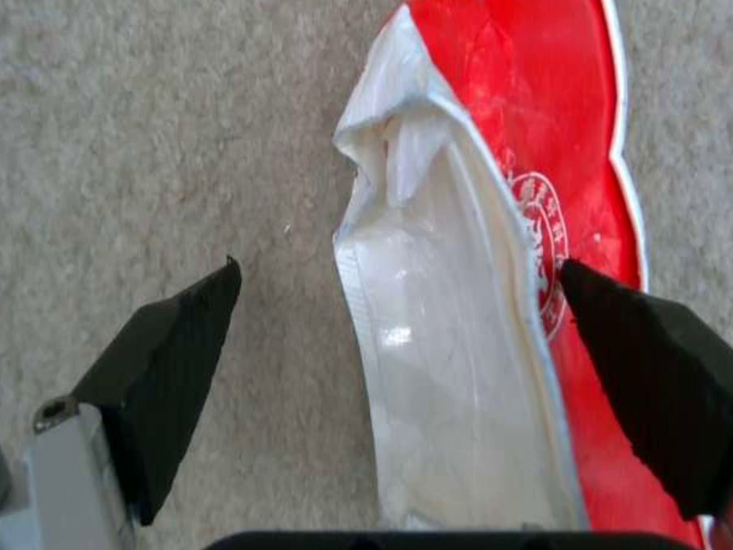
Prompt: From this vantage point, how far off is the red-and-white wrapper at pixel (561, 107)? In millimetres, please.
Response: 128 millimetres.

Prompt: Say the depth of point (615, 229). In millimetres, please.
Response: 133 millimetres.

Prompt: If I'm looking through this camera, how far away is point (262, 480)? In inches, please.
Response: 5.5 inches.

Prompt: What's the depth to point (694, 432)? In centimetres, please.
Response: 7.8 centimetres.

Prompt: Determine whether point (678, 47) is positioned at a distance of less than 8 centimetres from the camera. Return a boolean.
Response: False

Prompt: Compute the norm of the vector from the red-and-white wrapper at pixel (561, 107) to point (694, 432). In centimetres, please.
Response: 8.2 centimetres.

